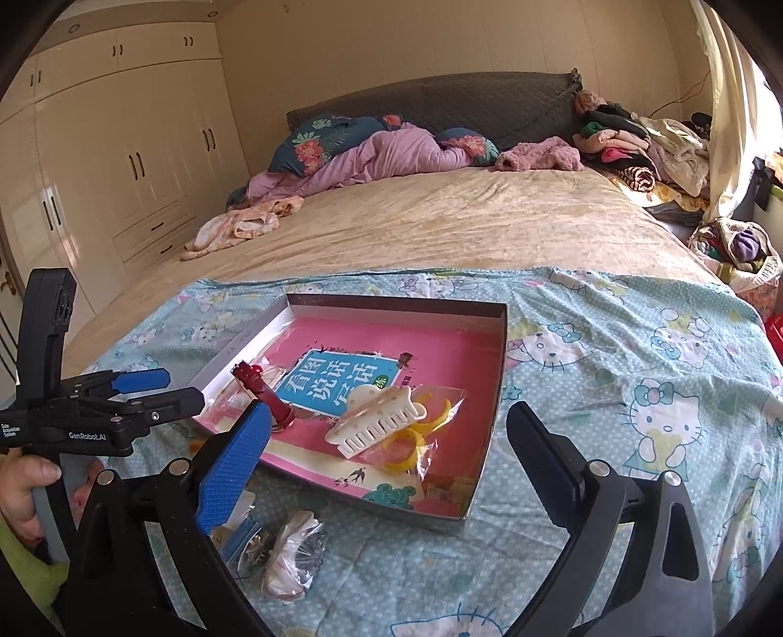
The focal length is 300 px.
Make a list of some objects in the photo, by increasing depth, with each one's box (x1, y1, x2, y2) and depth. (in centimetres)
clear plastic bag: [262, 510, 327, 603]; 14.6 cm
white plastic comb: [325, 385, 427, 458]; 21.0 cm
clear plastic bag: [327, 386, 465, 480]; 21.6 cm
dark red toy: [231, 361, 295, 432]; 22.1 cm
pink fluffy cloth: [181, 196, 304, 261]; 98.7 cm
pink fluffy cloth: [495, 137, 584, 171]; 103.5 cm
floral pillow: [268, 114, 403, 177]; 123.1 cm
floral pillow: [435, 127, 499, 167]; 124.4 cm
pink blanket: [246, 123, 472, 204]; 127.9 cm

